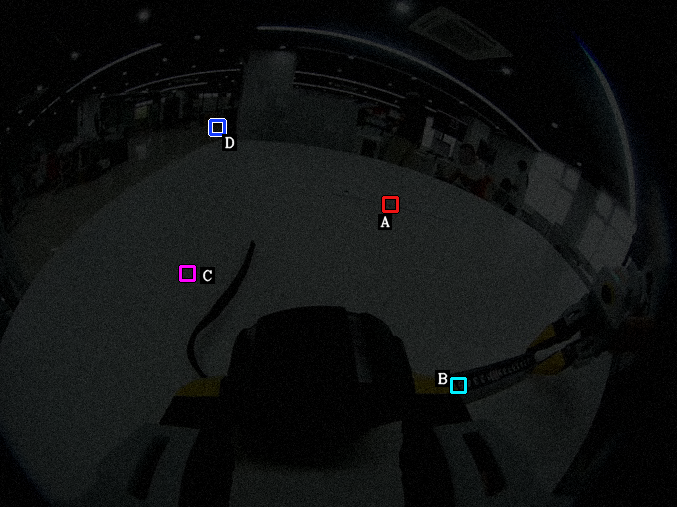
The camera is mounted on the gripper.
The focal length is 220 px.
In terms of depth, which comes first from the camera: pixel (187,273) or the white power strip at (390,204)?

Pretty sure it's pixel (187,273).

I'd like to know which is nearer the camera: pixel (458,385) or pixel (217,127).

That would be pixel (458,385).

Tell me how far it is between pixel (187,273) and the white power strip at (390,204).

~15.5 in

